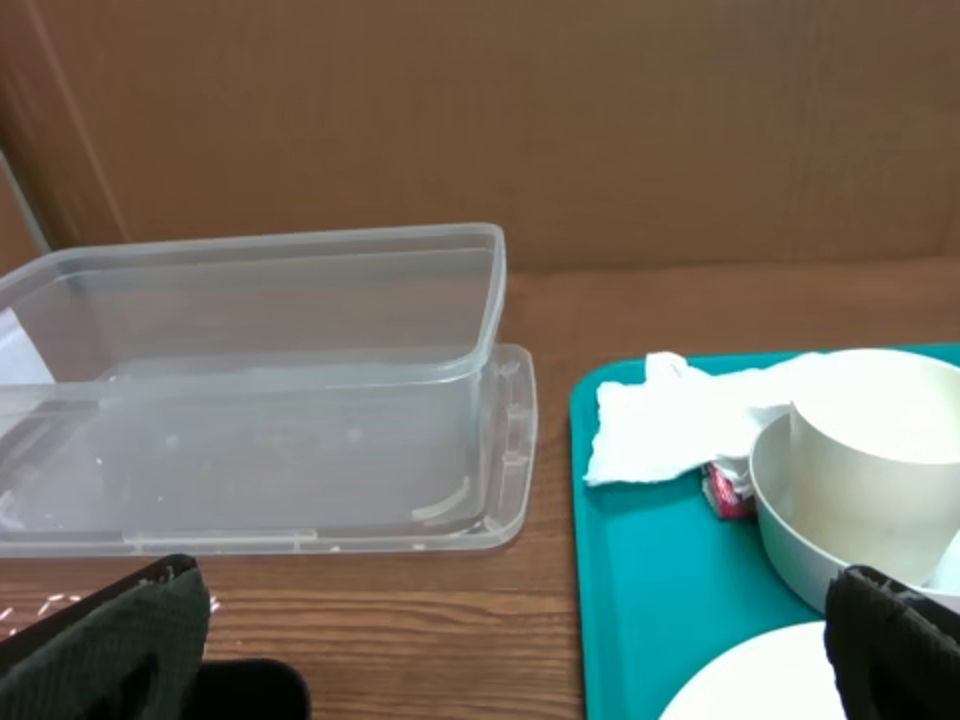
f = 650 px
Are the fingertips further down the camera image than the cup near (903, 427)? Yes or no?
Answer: yes
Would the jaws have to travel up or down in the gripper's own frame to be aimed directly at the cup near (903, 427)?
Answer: down
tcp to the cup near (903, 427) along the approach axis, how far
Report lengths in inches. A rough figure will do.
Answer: 6 inches
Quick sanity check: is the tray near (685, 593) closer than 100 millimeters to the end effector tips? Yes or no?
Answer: no
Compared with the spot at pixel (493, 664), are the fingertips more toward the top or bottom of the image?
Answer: top
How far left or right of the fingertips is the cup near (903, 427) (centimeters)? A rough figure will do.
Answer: right 16 centimeters
